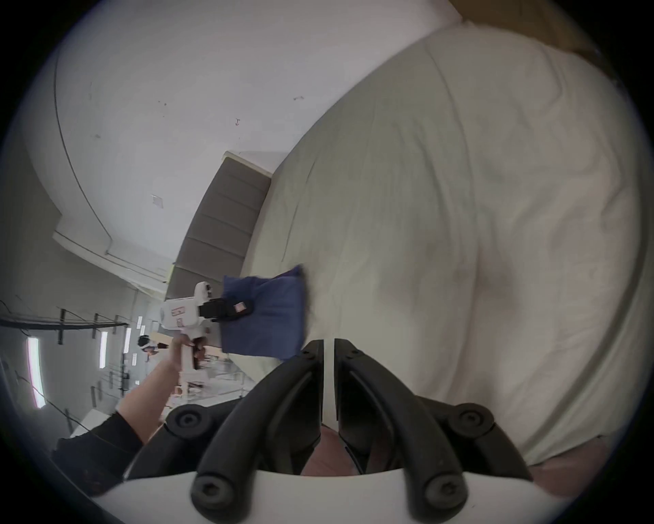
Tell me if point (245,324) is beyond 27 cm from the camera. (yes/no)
yes
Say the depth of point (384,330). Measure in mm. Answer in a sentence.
The depth of point (384,330) is 225 mm.
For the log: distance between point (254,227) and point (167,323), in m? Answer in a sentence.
The vector from point (254,227) to point (167,323) has a length of 0.801 m.
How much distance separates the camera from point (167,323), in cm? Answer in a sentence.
Seen from the camera, point (167,323) lies at a depth of 32.8 cm.
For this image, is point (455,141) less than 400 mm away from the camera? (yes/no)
yes
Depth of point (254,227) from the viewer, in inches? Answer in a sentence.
Point (254,227) has a depth from the camera of 41.5 in.
